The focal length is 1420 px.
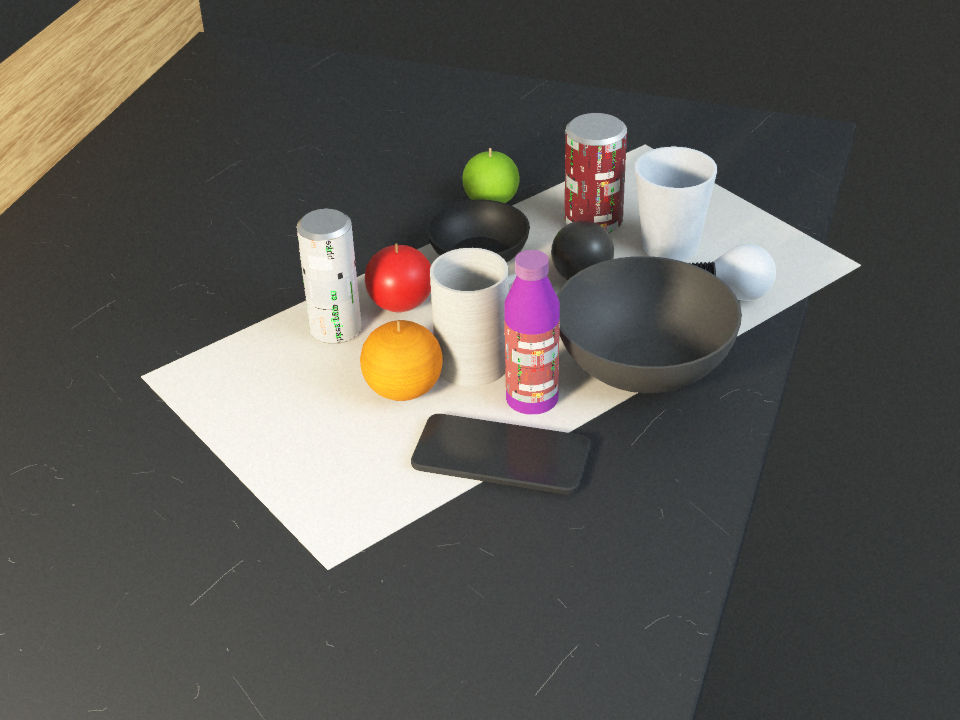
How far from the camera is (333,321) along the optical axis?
1417 millimetres

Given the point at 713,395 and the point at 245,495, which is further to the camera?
the point at 713,395

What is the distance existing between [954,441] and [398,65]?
1.130 metres

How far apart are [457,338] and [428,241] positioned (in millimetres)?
261

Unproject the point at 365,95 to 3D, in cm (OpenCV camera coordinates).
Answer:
(-14.9, -34.4, 184.7)

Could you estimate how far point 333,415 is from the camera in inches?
53.34

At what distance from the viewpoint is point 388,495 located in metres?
1.268

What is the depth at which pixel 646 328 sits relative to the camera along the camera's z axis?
1.436 metres

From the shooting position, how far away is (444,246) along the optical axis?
5.099ft

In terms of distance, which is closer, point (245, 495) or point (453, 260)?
point (245, 495)

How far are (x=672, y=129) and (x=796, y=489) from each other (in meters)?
0.759

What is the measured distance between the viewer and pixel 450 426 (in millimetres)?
1326

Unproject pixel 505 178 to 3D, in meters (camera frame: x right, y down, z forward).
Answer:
(0.029, -0.204, 1.594)

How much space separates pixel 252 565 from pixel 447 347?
29.2 centimetres

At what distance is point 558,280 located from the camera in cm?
151.6

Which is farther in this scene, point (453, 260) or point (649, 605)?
point (453, 260)

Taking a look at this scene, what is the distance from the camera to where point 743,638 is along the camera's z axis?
2.037 meters
